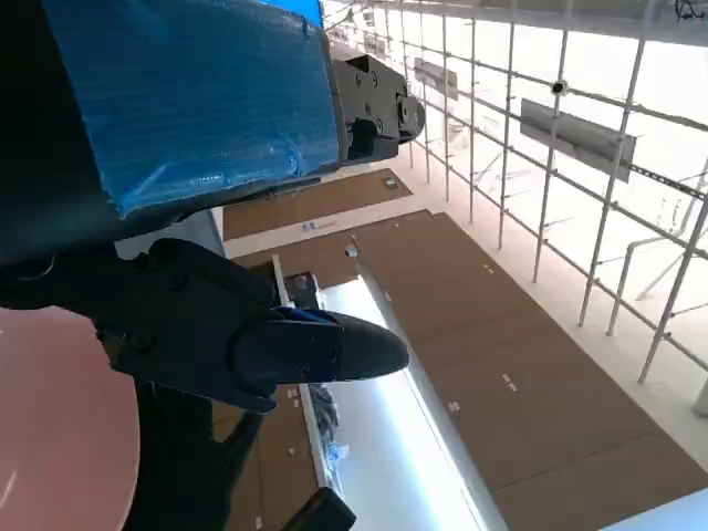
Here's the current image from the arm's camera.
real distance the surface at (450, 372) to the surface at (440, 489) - 0.72 metres
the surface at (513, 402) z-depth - 2.61 metres
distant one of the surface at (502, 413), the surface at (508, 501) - The surface at (502, 413)
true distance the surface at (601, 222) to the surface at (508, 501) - 2.20 metres
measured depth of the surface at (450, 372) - 2.84 metres
